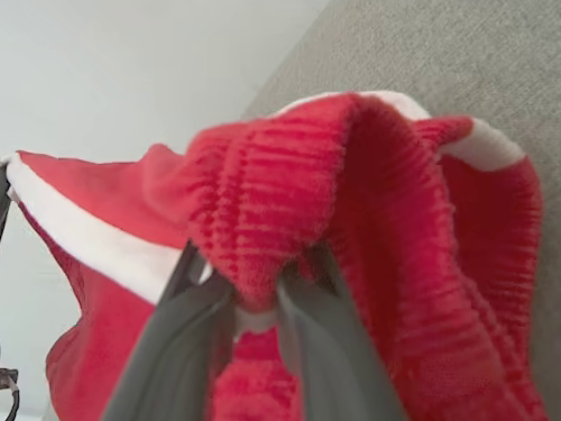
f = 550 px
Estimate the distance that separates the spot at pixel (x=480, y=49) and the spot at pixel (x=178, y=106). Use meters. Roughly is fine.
Straight line: 0.39 m.
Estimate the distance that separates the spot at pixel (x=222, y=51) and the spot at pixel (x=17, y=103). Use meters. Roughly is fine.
Straight line: 0.21 m.
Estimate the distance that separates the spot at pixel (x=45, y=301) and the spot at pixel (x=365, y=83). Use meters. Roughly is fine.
Straight line: 0.68 m.
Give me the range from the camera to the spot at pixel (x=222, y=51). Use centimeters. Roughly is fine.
Estimated at 48 cm.
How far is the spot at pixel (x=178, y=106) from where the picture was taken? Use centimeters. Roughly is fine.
53 cm, roughly.
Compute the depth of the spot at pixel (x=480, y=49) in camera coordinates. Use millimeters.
179 mm.
